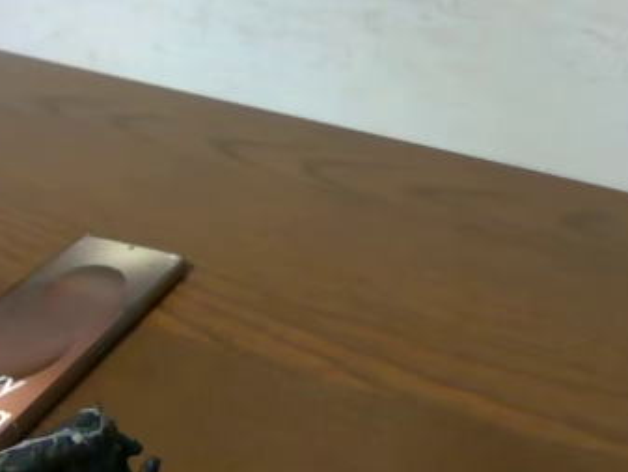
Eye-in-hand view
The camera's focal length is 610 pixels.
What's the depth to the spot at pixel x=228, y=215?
approximately 47.0 cm

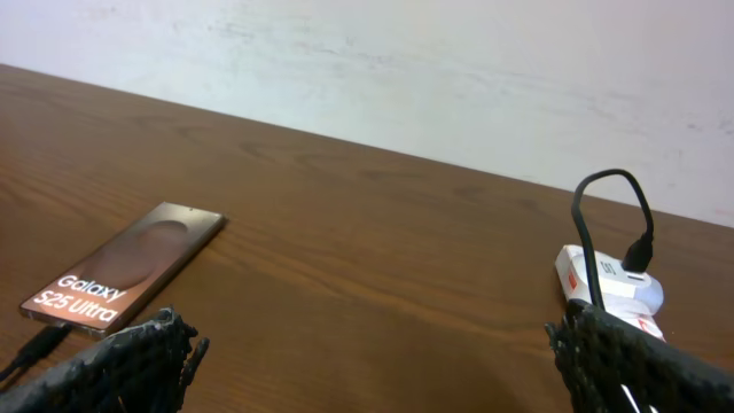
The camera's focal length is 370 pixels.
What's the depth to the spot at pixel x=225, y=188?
approximately 44.8 cm

